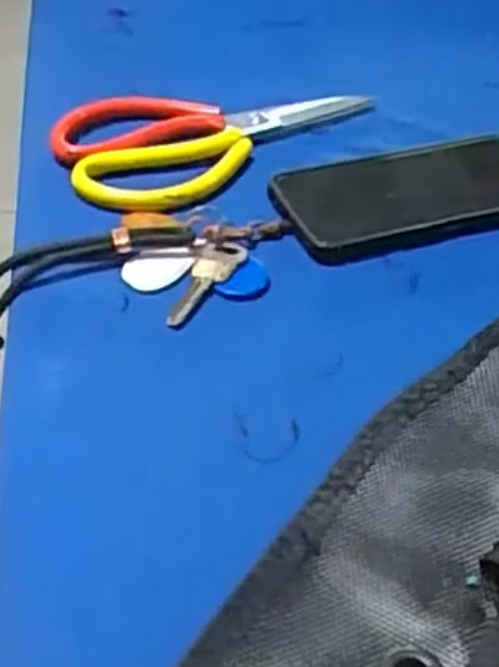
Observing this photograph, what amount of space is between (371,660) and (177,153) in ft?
1.123

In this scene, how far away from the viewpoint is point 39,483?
1.653 feet

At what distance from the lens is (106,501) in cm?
50.0

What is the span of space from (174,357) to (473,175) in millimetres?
214

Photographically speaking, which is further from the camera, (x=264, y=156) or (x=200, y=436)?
(x=264, y=156)

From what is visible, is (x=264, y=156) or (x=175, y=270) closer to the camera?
(x=175, y=270)

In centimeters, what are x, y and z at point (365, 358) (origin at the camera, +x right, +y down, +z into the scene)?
(6.1, 1.3, 45.4)

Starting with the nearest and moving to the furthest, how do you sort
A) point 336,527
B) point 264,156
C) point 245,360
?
point 336,527 < point 245,360 < point 264,156

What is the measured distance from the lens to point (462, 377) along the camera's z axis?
0.390 meters

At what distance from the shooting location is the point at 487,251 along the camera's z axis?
49.3 centimetres

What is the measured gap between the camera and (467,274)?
1.577ft

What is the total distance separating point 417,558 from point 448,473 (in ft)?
0.138

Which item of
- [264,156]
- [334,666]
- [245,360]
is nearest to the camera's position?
[334,666]

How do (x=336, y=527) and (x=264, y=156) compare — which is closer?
(x=336, y=527)

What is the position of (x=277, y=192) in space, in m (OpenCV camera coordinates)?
(0.016, -0.079, 0.499)

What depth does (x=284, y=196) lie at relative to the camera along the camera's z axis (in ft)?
1.625

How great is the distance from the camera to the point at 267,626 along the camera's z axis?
0.304 m

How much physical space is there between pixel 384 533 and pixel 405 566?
1.7cm

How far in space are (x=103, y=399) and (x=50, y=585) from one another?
12.5cm

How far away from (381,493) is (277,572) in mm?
56

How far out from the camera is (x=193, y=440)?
47.8 cm

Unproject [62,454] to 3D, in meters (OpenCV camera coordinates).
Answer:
(-0.106, 0.069, 0.495)

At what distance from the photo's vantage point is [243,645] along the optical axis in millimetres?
298
